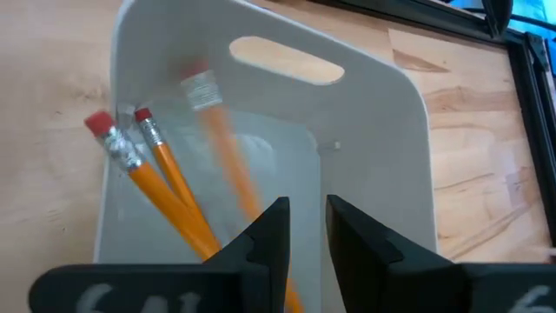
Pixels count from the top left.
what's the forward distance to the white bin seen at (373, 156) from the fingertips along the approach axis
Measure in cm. The fingertips would draw level with the white bin seen at (373, 156) after a forward move of 5.8 centimetres.
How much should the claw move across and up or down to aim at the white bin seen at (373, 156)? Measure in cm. Lining the jaws up with the white bin seen at (373, 156) requires a translation of 4.4 centimetres to the right and 0.1 centimetres up.
